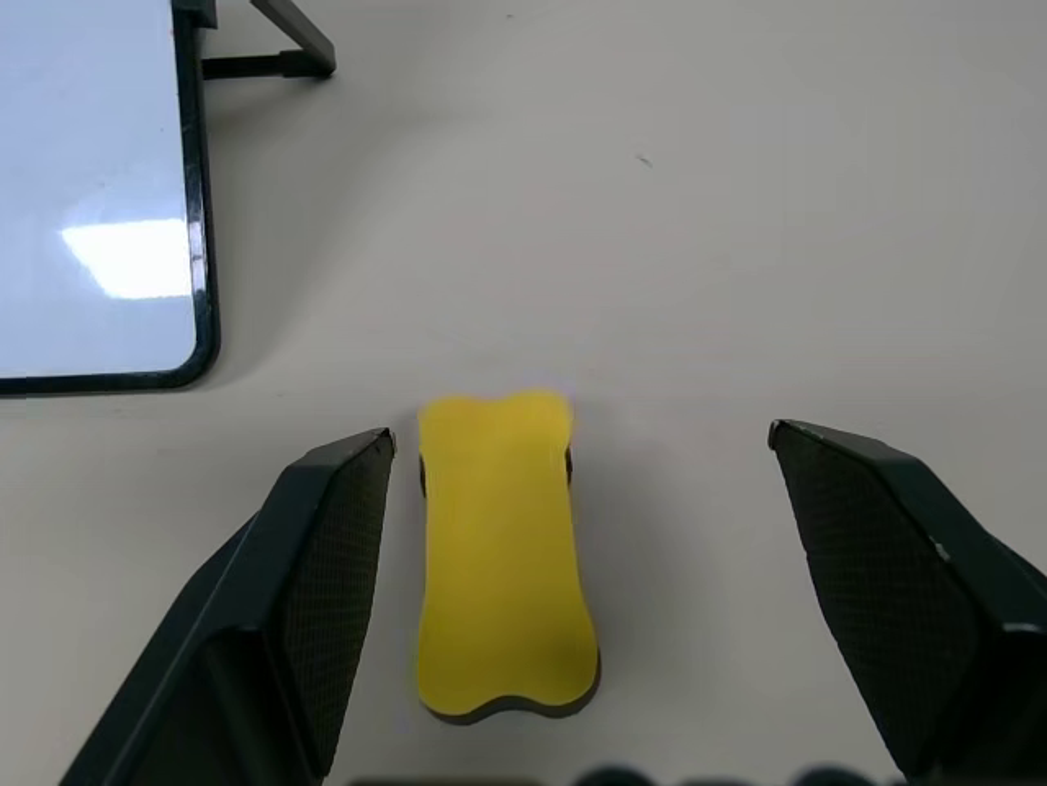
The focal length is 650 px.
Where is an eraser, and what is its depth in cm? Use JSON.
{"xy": [498, 559], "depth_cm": 11.6}
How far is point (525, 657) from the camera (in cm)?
10.9
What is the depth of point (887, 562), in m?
0.072
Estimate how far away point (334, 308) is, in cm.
14.6
